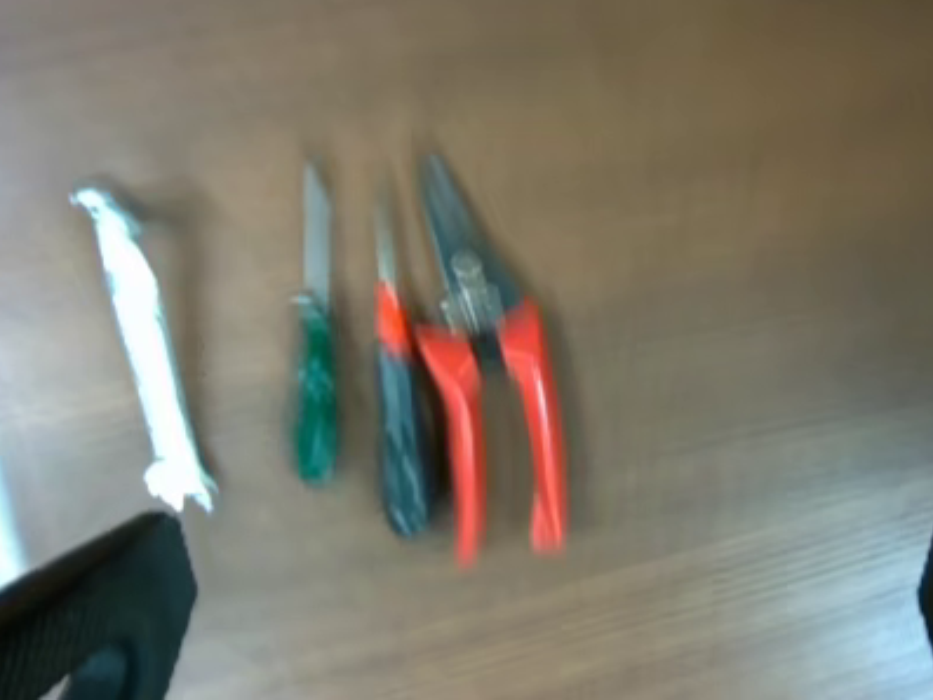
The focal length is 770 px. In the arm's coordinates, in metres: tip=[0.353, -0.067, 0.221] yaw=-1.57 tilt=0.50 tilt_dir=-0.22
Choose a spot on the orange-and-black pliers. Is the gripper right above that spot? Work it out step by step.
Orange-and-black pliers: pixel (492, 332)
Where the gripper would land: (491, 388)
Offset right in the image ≈ 0.000 m
Offset up in the image ≈ 0.024 m
Image right, in the arm's axes = (cos(yaw), sin(yaw)) = (cos(-1.57), sin(-1.57)) = (0.001, -1.000)
Image up, in the arm's axes = (-sin(yaw), cos(yaw)) = (1.000, 0.001)
Move = offset right · image right + offset up · image up = 0.000 · (0.001, -1.000) + 0.024 · (1.000, 0.001) = (0.024, 0.000) m
Target = tip + move = (0.353, -0.067) + (0.024, 0.000) = (0.377, -0.067) m
Length of the move = √(0.024² + 0.000²) = 0.024 m
Lined up (within 0.02 m)? 0.024 ≥ 0.02, so no
